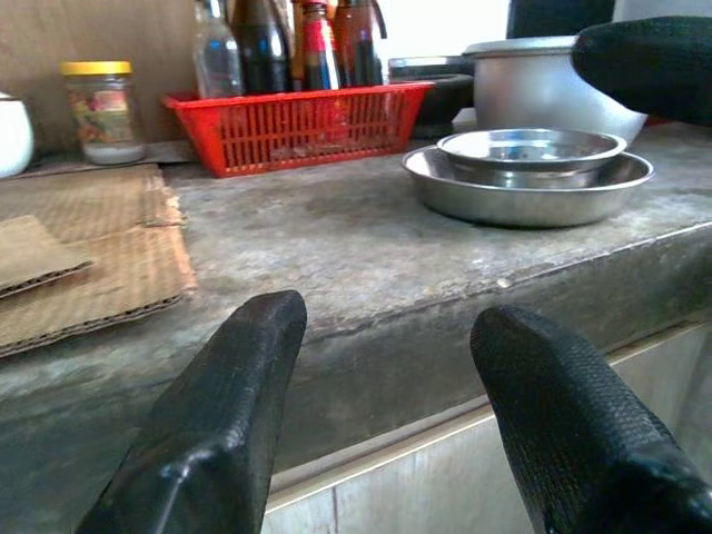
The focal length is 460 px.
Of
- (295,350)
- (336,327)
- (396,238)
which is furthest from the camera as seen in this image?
(396,238)

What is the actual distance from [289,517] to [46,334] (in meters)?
0.15

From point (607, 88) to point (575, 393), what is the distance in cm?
15.4

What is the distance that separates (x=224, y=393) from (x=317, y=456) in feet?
0.64

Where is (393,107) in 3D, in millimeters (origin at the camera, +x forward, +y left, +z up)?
(556, -41, 196)

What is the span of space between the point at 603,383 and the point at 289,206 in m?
0.35

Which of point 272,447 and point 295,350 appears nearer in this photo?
point 272,447

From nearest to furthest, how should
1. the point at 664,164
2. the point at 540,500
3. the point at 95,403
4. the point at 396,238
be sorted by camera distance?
1. the point at 540,500
2. the point at 95,403
3. the point at 396,238
4. the point at 664,164

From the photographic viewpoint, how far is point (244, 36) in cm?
51.1

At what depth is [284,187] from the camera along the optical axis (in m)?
0.46

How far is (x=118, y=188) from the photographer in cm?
45.6

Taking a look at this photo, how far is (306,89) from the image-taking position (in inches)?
21.52

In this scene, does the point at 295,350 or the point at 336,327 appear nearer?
the point at 295,350

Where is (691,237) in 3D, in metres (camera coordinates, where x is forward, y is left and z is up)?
(0.316, -0.234, 0.020)

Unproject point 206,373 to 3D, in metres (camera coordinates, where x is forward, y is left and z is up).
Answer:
(0.067, 0.023, -0.016)

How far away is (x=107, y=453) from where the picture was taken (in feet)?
0.61

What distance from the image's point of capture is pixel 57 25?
571 mm

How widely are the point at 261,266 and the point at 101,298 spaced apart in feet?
0.29

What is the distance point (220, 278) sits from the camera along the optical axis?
266 mm

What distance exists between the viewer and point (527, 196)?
0.960 feet

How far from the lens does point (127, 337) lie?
0.670 ft

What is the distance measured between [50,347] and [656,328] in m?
0.39

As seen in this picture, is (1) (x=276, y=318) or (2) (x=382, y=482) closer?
(1) (x=276, y=318)
